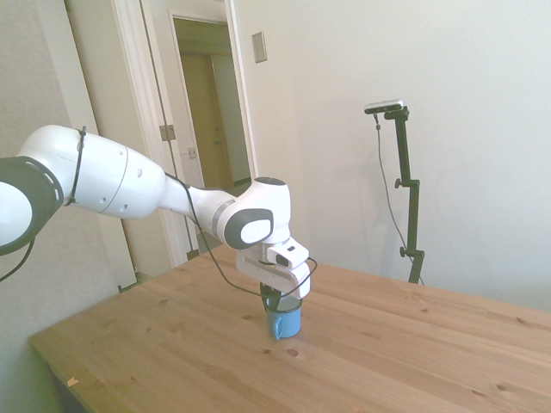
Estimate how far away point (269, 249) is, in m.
0.727
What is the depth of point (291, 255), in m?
0.720
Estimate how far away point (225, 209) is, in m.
0.661
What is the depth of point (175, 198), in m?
0.662
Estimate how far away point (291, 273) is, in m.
0.725
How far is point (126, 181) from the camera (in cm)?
47.6
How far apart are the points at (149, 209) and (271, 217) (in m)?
0.242
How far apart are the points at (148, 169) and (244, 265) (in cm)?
39.4
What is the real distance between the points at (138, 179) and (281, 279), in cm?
39.6
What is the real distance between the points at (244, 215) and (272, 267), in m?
0.183
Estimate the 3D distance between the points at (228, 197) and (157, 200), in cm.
19.5
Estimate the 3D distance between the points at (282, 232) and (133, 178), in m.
0.339
